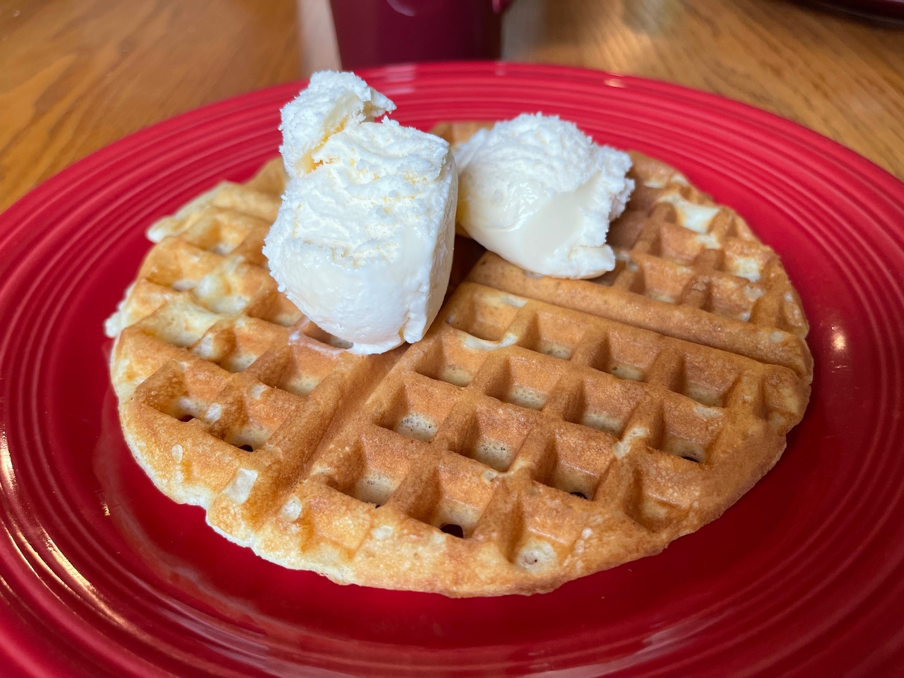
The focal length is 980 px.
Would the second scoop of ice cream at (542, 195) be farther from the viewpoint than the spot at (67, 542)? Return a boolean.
true
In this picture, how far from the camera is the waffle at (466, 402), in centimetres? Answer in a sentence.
The distance from the camera to the waffle at (466, 402) is 26 cm.
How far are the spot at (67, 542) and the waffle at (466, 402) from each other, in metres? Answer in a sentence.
The Euclidean distance from the spot at (67, 542) to the waffle at (466, 402) measures 0.10 m.
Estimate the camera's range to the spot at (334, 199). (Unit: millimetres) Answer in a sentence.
The camera sees the spot at (334, 199) at a depth of 255 mm.
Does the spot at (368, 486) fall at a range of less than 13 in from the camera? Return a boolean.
true
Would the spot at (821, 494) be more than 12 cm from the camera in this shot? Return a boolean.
true
